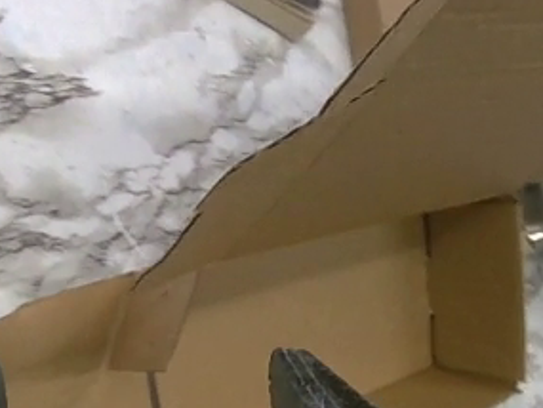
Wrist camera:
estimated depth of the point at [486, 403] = 35.8 cm
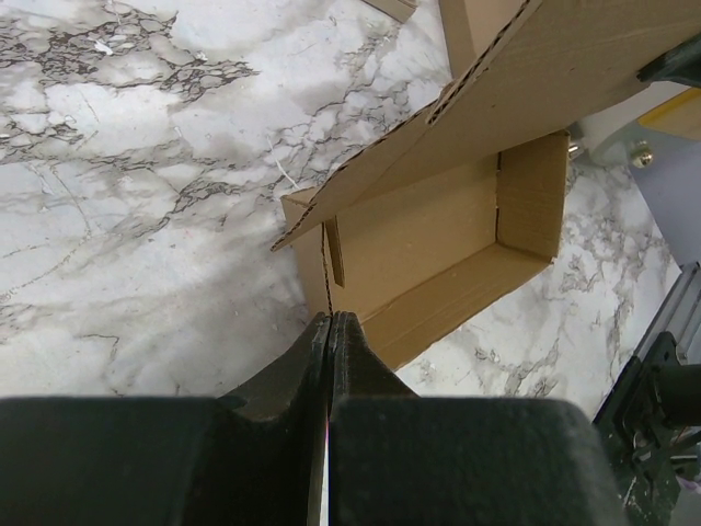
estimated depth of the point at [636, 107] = 41.1 cm
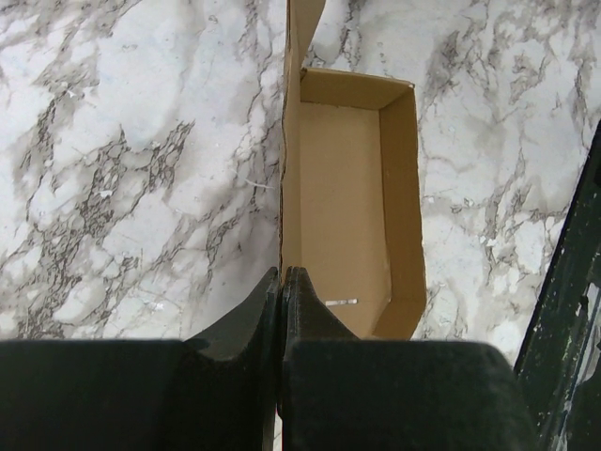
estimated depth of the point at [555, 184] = 40.5 cm
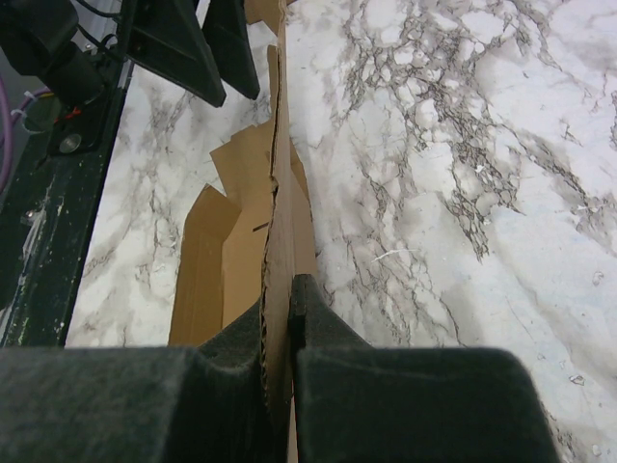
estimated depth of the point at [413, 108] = 39.3 cm
